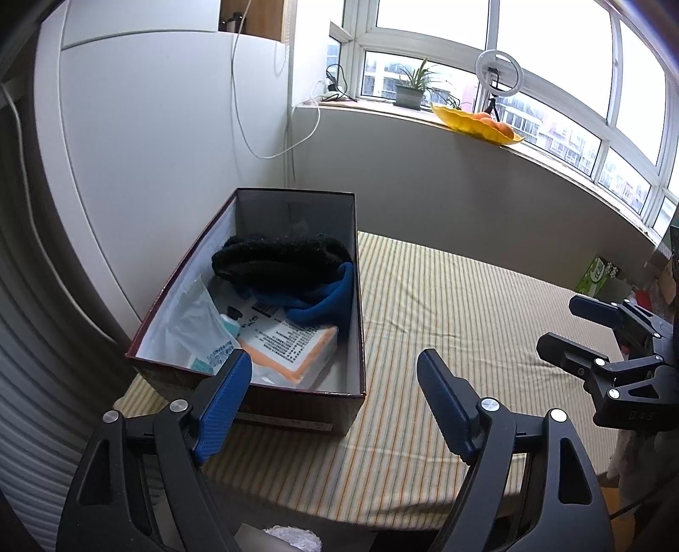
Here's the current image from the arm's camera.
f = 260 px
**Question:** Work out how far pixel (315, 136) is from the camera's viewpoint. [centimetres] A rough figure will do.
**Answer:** approx. 66 cm

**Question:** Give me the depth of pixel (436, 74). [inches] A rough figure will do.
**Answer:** approx. 36 in

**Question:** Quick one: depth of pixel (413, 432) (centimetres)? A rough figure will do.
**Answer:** approx. 23 cm

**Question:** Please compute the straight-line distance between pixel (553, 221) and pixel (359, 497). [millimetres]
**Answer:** approx. 863 mm

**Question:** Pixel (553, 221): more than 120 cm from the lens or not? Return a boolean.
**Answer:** false

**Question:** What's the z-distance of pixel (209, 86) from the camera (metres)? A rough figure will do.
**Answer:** approx. 0.32 m

